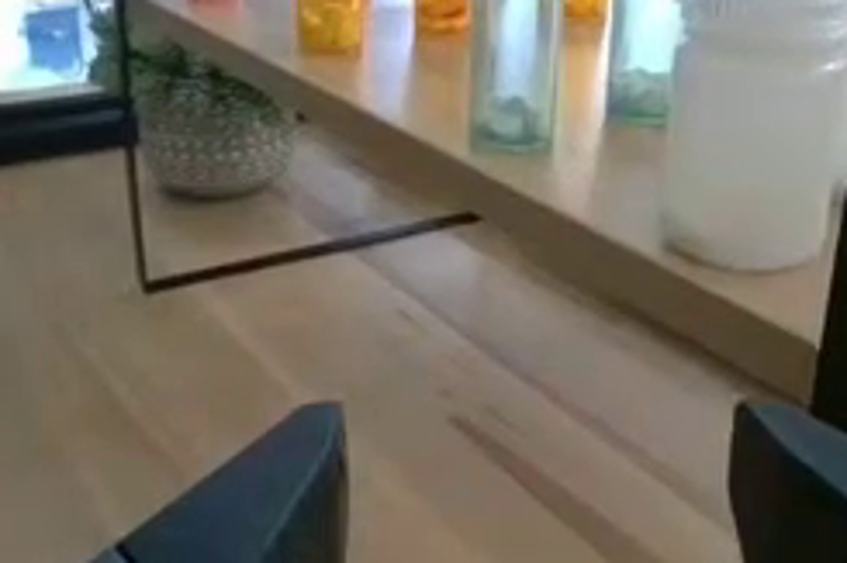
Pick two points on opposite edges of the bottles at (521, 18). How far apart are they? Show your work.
Actual size ≈ 2.2 cm
Edge pixels: (471, 18), (561, 18)
Size in the image = 561 − 471 = 90 px
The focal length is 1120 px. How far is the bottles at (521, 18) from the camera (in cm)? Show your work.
Depth = focal length × actual size / size in the image = 1120 × 2.2 / 90 = 27.4 cm
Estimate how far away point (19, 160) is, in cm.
72.2
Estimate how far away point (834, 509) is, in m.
0.084
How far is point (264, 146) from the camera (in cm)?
65.5
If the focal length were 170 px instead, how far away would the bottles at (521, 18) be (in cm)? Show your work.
Depth = focal length × actual size / size in the image = 170 × 2.2 / 90 = 4.2 cm
